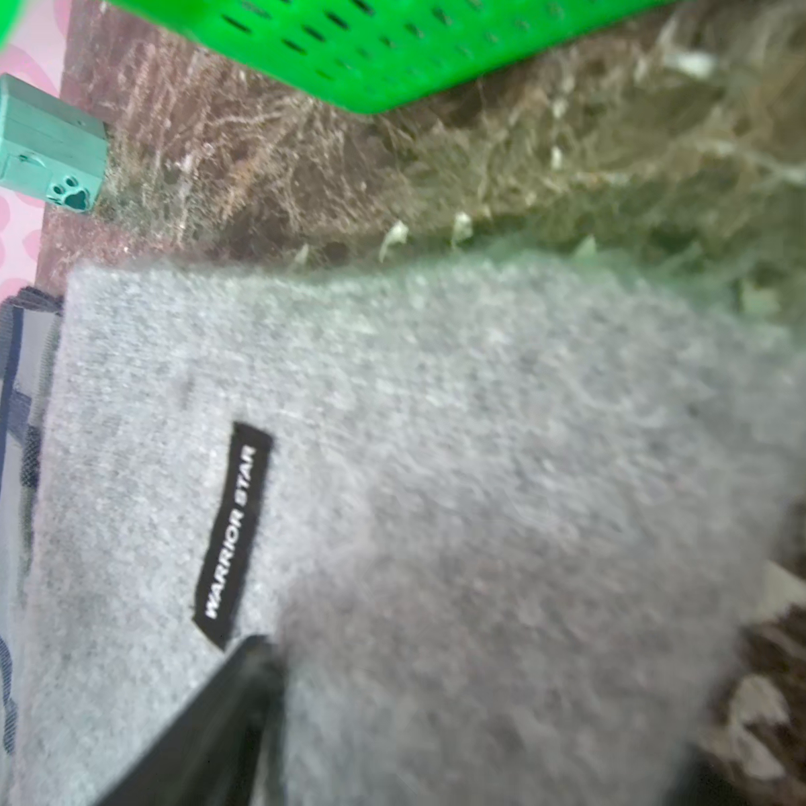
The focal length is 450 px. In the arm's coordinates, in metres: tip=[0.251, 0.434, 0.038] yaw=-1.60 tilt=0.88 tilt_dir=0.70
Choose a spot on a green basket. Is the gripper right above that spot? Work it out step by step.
Green basket: at (401, 42)
Spot straight below the gripper: (477, 631)
Error right in the image ~ 0.005 m (measured in the arm's xy plane; from this camera angle, the point appears left of the landing spot)
Error up in the image ~ 0.126 m
Image right, in the arm's axes = (cos(yaw), sin(yaw)) = (cos(-1.60), sin(-1.60)) = (-0.029, -1.000)
Image up, in the arm's axes = (-sin(yaw), cos(yaw)) = (1.000, -0.029)
Move = error right * image right + error up * image up = 0.005 * (-0.029, -1.000) + 0.126 * (1.000, -0.029) = (0.126, -0.009) m
Target = tip + move = (0.251, 0.434) + (0.126, -0.009) = (0.377, 0.425) m
Distance to move = sqrt(0.126**2 + (-0.009)**2) = 0.126 m
Lined up (within 0.02 m)? 0.126 >= 0.02, so no
